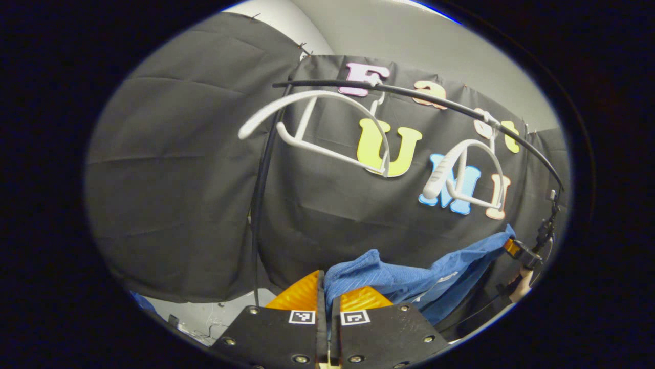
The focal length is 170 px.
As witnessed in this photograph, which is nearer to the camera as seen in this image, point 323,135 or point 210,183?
point 210,183

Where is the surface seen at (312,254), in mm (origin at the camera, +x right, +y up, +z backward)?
(-80, -437, -867)

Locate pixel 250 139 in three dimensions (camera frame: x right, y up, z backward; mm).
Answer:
(-415, 297, -784)

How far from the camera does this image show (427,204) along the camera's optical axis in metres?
0.704

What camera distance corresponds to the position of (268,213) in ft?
3.083

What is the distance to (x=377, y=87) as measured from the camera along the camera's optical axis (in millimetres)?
251

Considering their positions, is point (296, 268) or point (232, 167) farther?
point (296, 268)

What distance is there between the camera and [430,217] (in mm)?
696

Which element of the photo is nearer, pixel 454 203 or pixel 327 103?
pixel 454 203

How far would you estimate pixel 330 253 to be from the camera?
834 millimetres

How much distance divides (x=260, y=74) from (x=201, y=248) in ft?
3.868

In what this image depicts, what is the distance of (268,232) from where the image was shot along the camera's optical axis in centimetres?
96.5

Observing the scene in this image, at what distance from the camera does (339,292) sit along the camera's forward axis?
9.1 centimetres

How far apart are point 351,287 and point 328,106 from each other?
978mm

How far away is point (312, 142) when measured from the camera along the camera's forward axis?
865 millimetres

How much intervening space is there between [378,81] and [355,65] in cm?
93.2

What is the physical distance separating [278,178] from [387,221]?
25.30 inches

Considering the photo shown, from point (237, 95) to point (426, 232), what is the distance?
4.164 feet

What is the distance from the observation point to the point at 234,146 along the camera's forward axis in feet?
2.339

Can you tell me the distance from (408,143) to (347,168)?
0.363 metres

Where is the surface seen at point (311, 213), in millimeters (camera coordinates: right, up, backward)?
(-79, -158, -846)
